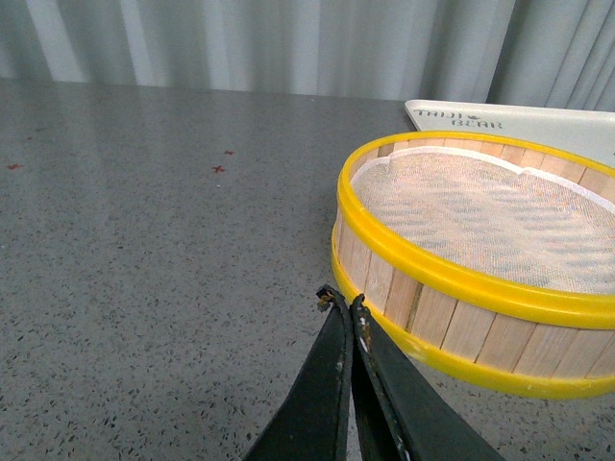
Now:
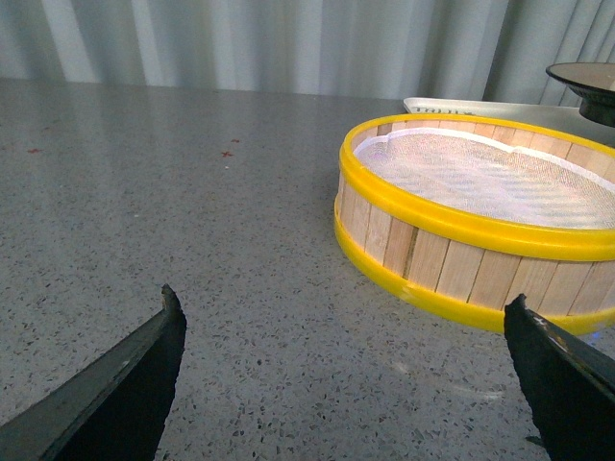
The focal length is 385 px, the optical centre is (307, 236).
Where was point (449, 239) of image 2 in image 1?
[457, 299]
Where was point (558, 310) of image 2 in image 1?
[575, 373]
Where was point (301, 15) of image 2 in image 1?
[298, 13]
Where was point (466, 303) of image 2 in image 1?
[474, 364]
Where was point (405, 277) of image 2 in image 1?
[407, 330]
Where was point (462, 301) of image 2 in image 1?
[470, 360]
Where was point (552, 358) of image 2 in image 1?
on the gripper
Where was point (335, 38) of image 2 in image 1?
[334, 37]
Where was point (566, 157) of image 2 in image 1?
[579, 181]
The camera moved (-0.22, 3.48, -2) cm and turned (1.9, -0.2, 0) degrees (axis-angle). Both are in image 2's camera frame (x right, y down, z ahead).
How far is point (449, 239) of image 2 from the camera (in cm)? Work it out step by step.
In image 1: (457, 299)
Lens distortion: small
Without the rotation = (457, 299) rotated by (-1.9, 0.2, 0) degrees = (459, 312)
Parallax in y = 312 − 239 = 73 px
Pixels from centre = 312 − 236 = 76 px
Depth = (focal length × move down − pixels from centre × move ahead) ÷ parallax = (385 × 3.48 − 76 × (-2)) ÷ 73 = (1339.8 − (-152)) ÷ 73 = 1491.8 ÷ 73 = 20.4 cm
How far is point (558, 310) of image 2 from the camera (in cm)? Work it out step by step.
In image 1: (575, 373)
Lens distortion: small
Without the rotation = (575, 373) rotated by (-1.9, 0.2, 0) degrees = (580, 388)
Parallax in y = 388 − 310 = 78 px
Pixels from centre = 388 − 236 = 152 px
Depth = (focal length × move down − pixels from centre × move ahead) ÷ parallax = (385 × 3.48 − 152 × (-2)) ÷ 78 = (1339.8 − (-304)) ÷ 78 = 1643.8 ÷ 78 = 21.1 cm
